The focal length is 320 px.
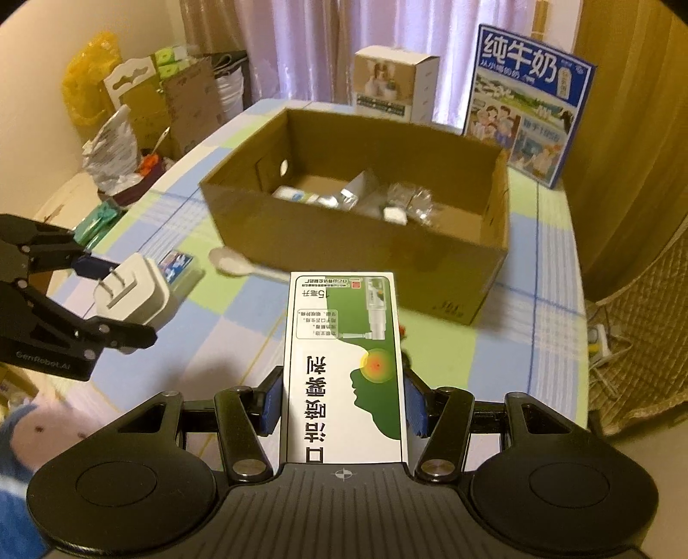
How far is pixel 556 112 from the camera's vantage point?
1.342 feet

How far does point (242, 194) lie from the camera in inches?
12.39

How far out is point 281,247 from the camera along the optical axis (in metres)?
0.369

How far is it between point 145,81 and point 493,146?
1533 millimetres

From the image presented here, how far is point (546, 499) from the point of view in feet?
0.135

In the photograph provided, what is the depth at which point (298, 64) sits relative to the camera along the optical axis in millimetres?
1319

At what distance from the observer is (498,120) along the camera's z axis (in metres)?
0.511

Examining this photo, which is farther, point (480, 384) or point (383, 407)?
point (480, 384)

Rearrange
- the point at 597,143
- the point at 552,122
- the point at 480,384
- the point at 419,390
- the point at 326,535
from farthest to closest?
1. the point at 597,143
2. the point at 552,122
3. the point at 480,384
4. the point at 419,390
5. the point at 326,535

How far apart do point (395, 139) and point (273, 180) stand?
197 millimetres

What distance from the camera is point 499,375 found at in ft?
1.057

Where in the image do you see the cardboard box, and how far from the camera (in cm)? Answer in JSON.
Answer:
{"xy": [356, 240], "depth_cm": 31.2}

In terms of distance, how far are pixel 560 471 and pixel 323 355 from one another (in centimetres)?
9.8

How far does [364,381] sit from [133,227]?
55.1 cm

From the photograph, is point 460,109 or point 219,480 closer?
point 219,480

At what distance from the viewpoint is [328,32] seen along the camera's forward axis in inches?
44.68

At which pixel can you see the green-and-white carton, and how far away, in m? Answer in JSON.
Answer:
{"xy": [344, 366], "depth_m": 0.126}

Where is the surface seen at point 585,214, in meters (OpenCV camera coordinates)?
(0.652, -0.225, 0.669)

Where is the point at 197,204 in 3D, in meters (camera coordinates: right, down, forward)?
(-0.256, -0.163, 0.506)
